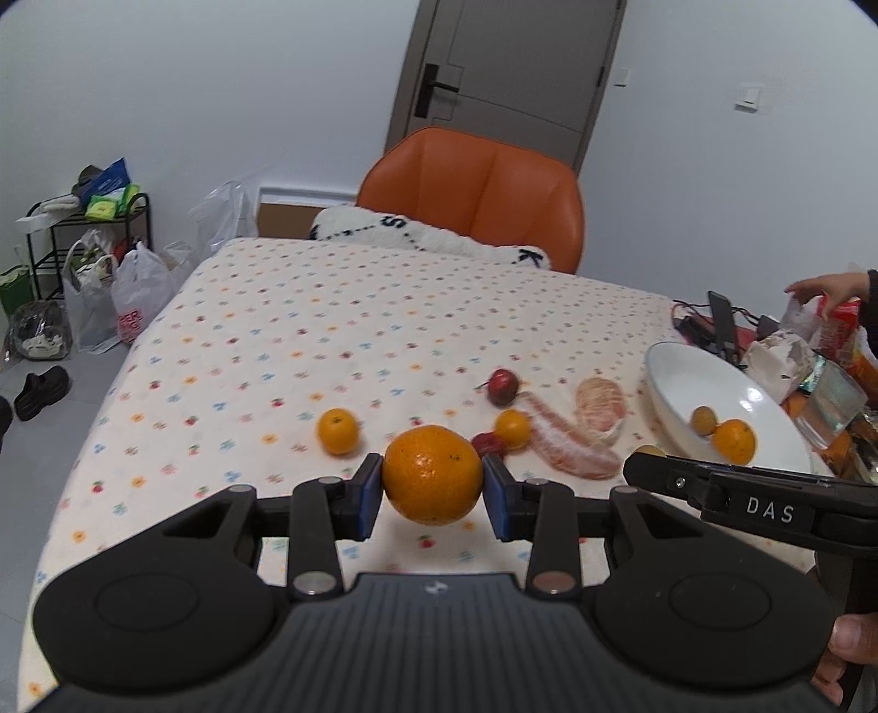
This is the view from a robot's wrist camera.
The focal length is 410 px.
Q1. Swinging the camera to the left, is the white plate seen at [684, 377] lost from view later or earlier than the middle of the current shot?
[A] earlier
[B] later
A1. [A] earlier

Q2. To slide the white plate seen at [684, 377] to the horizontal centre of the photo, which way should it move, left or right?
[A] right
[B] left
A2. [B] left

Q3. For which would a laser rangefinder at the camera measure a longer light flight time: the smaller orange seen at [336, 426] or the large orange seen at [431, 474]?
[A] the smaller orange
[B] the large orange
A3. [A] the smaller orange

